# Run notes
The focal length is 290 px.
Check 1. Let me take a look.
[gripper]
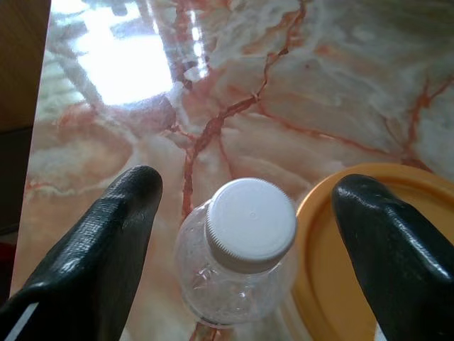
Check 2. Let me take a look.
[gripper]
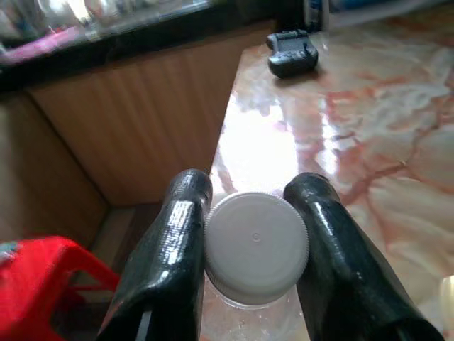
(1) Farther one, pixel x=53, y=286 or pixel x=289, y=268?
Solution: Pixel x=53, y=286.
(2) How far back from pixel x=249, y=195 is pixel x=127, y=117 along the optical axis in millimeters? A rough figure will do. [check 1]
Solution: Roughly 184 millimetres.
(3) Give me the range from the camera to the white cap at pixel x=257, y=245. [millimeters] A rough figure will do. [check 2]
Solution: Roughly 75 millimetres.
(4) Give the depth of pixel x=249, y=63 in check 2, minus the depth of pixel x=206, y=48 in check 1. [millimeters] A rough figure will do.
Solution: 324 millimetres.
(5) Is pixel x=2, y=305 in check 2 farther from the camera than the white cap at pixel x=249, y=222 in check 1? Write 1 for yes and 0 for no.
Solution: 1
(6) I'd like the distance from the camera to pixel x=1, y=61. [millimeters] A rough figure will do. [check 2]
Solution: Roughly 1017 millimetres.
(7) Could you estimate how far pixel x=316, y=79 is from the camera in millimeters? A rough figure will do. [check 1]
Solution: Roughly 293 millimetres.
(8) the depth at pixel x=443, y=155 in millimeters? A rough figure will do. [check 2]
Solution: Roughly 286 millimetres.
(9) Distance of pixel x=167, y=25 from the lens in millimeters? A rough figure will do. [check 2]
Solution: Roughly 893 millimetres.
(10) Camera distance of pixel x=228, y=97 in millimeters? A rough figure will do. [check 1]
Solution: Roughly 285 millimetres.
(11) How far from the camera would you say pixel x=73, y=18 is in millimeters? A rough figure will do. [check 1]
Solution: Roughly 366 millimetres.
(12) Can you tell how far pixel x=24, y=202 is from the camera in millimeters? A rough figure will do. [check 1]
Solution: Roughly 231 millimetres.
